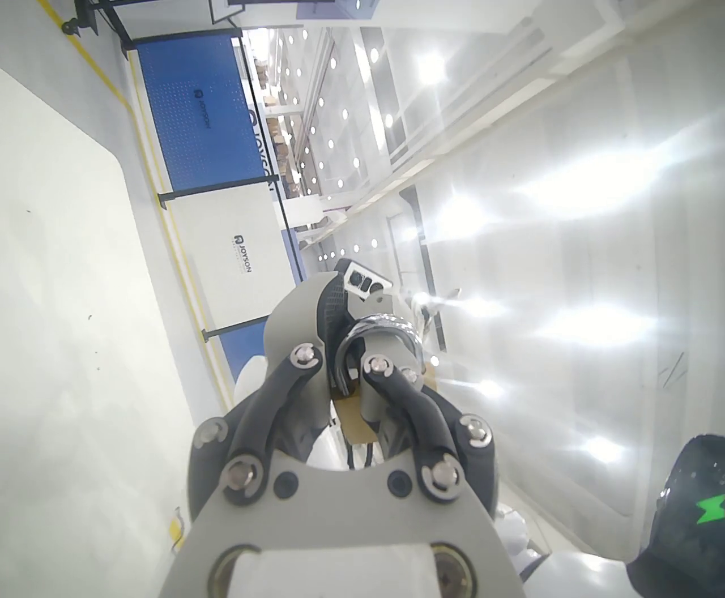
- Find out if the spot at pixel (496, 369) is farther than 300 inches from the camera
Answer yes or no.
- no
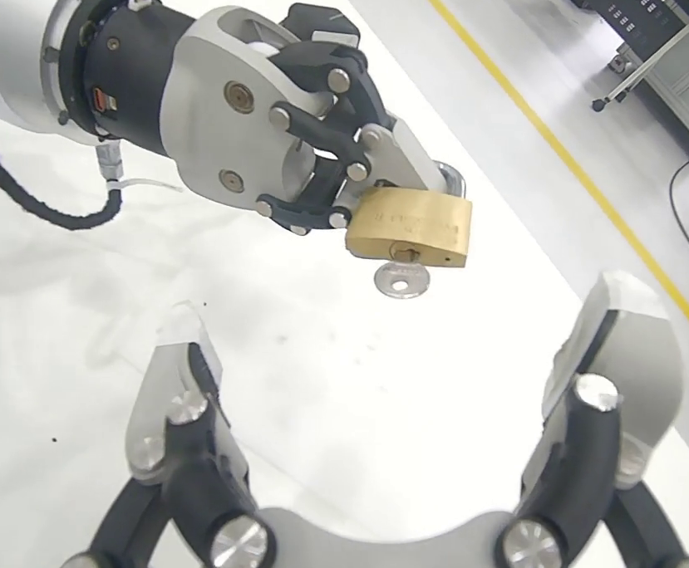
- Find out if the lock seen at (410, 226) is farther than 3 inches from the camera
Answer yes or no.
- yes
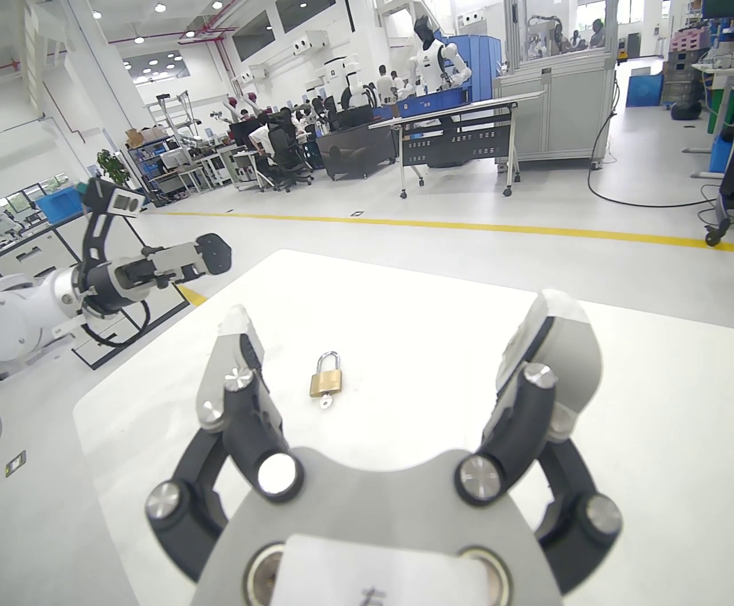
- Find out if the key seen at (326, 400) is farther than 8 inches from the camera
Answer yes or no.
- yes
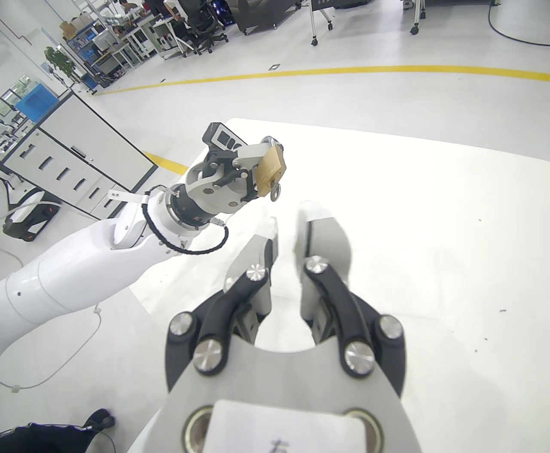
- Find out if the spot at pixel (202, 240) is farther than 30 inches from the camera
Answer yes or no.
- no
